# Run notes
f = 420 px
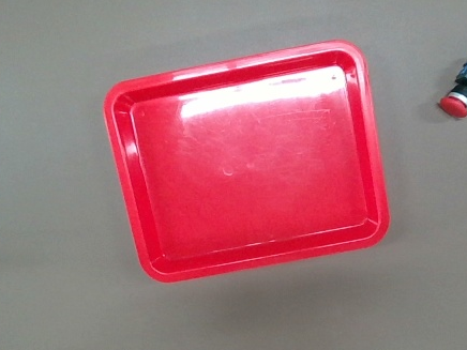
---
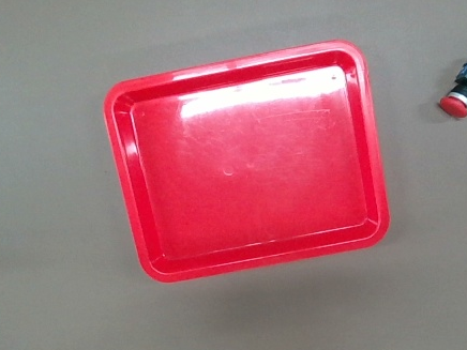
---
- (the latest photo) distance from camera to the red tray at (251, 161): 54.8 cm
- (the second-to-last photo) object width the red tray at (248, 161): 32.9 cm
